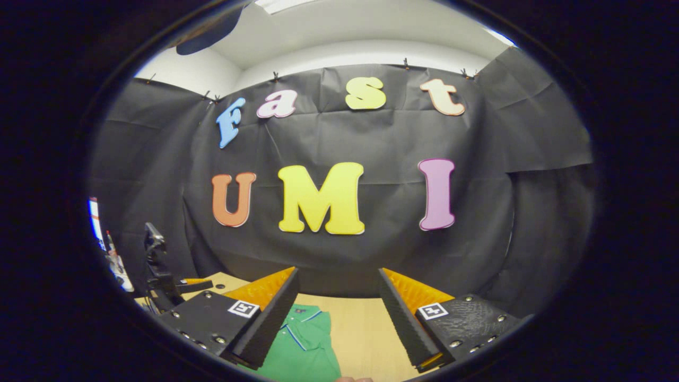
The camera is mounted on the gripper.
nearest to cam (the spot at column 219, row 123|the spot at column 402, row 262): The spot at column 402, row 262
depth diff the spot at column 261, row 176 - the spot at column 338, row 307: 180 mm
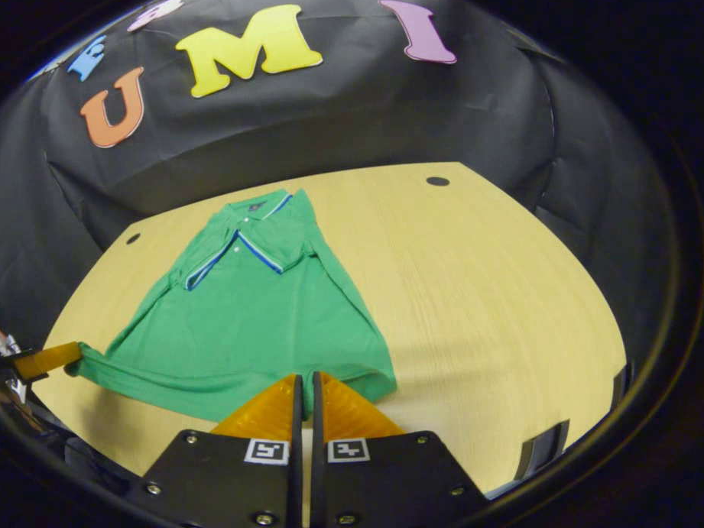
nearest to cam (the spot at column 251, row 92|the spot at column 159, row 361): The spot at column 159, row 361
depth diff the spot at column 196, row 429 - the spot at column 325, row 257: -177 mm
